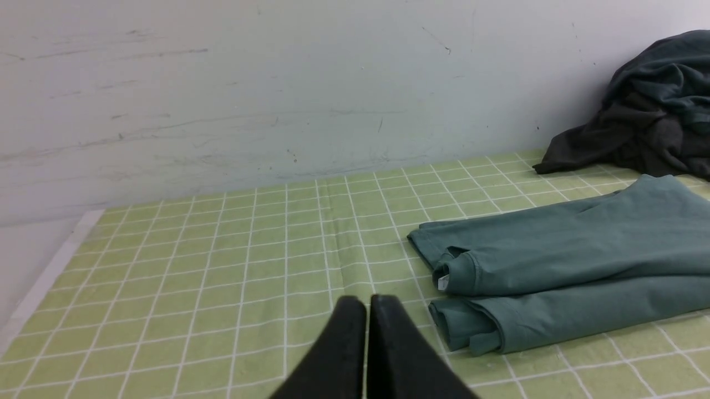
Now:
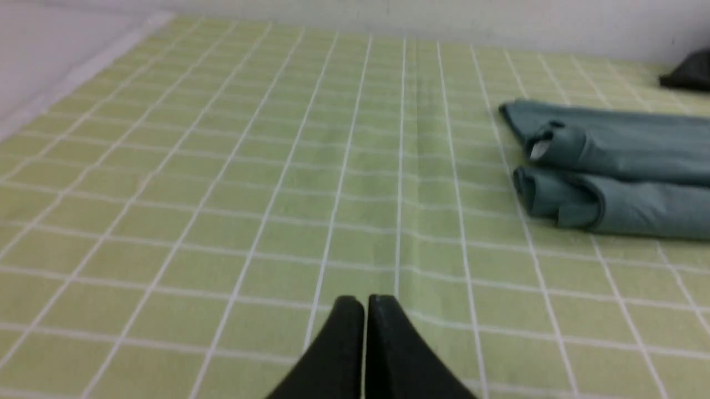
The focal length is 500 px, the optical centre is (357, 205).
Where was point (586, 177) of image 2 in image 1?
[483, 304]
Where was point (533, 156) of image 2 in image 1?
[440, 289]
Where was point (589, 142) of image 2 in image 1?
[478, 269]
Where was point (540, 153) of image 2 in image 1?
[444, 286]
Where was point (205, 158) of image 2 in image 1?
[158, 370]
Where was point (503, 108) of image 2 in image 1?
[410, 238]
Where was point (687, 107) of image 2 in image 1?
[562, 191]
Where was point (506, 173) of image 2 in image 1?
[424, 306]
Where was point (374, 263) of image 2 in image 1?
out of view
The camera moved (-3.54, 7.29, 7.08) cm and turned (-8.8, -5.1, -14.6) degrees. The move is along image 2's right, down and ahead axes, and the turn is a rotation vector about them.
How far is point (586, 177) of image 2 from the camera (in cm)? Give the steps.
Match in image 1: (483, 304)
Lens distortion: small
With the camera's turn undone = (483, 304) rotated by (8.8, 5.1, 14.6) degrees = (508, 262)
Disparity in y = 262 - 177 = 85 px
Pixels from centre = 262 - 205 = 57 px
Depth = (focal length * move down - pixels from centre * move ahead) / disparity = (500 * 7.29 - 57 * 7.08) / 85 = (3645 - 403.56) / 85 = 3241.44 / 85 = 38.1 cm
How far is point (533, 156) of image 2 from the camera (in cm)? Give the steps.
Match in image 1: (440, 289)
Lens distortion: small
With the camera's turn undone = (440, 289) rotated by (8.8, 5.1, 14.6) degrees = (470, 237)
Disparity in y = 237 - 156 = 81 px
Pixels from centre = 237 - 205 = 32 px
Depth = (focal length * move down - pixels from centre * move ahead) / disparity = (500 * 7.29 - 32 * 7.08) / 81 = (3645 - 226.56) / 81 = 3418.44 / 81 = 42.2 cm
